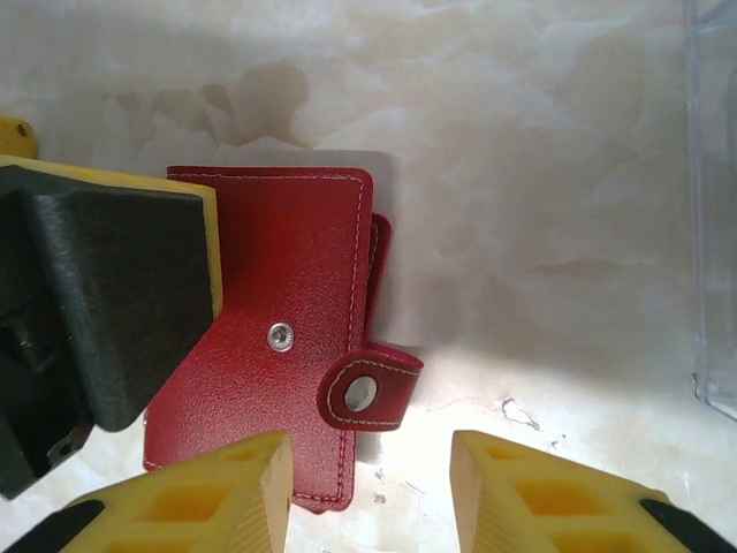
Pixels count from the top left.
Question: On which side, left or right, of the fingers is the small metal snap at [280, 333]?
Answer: Left

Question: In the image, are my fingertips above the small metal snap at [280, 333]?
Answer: No

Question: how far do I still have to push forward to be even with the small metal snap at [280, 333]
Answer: 2.1 in

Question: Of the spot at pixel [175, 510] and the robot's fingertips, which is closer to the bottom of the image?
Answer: The spot at pixel [175, 510]

